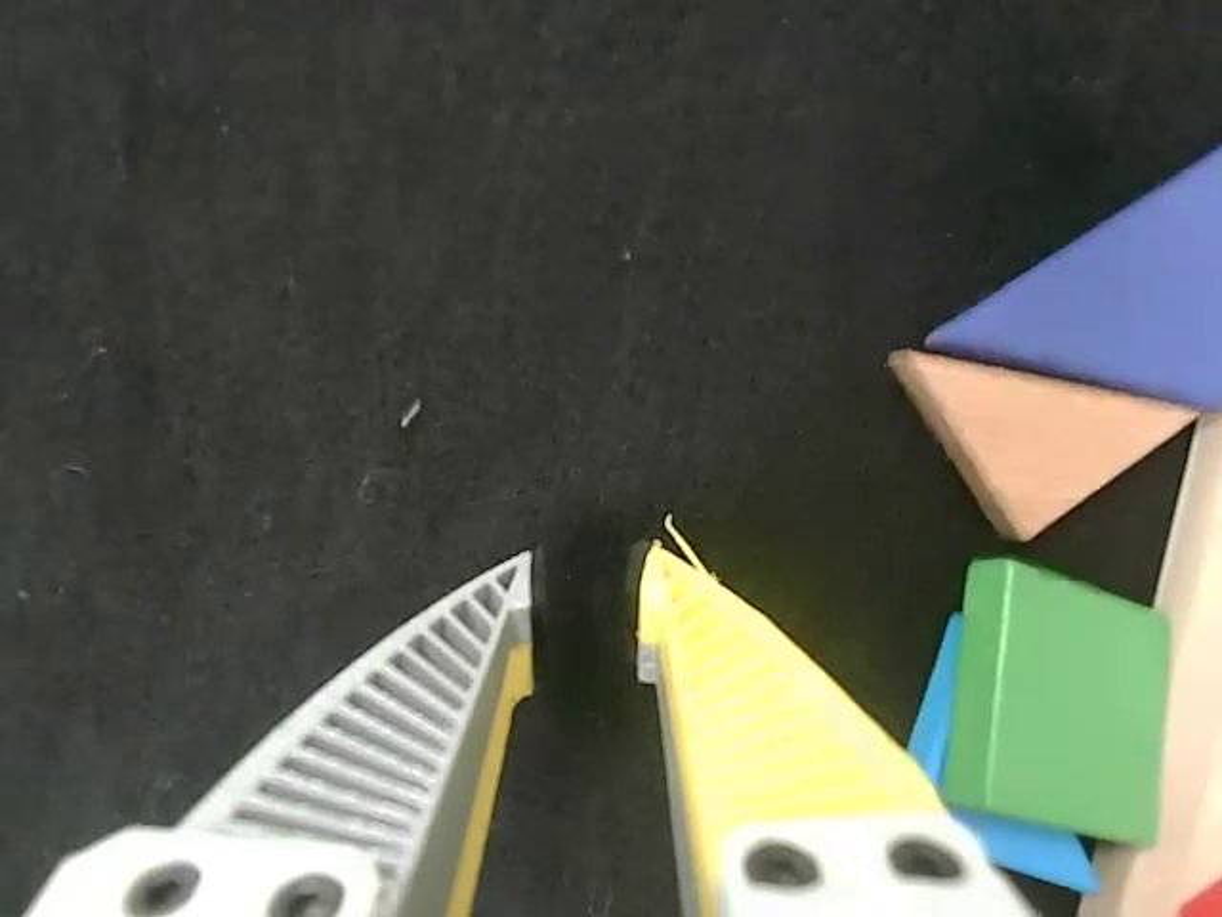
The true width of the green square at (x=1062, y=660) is 3.3 cm.
